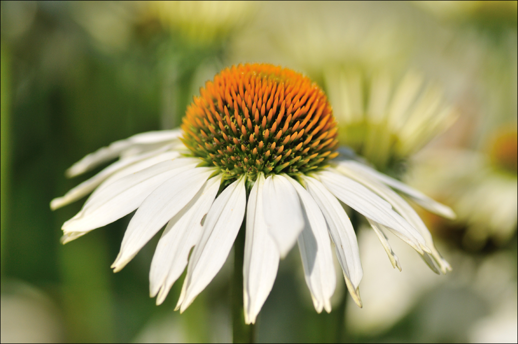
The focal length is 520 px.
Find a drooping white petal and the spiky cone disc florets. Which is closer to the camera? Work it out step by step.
Drooping white petal: pixel (257, 256), depth ≈ 9.6 cm
Spiky cone disc florets: pixel (261, 122), depth ≈ 12.1 cm
Depths: 9.6 < 12.1
Answer: drooping white petal
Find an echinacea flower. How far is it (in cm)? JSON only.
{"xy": [256, 179], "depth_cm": 11.4}
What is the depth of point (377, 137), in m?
0.16
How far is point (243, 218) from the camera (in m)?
0.10
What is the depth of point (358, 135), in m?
0.17
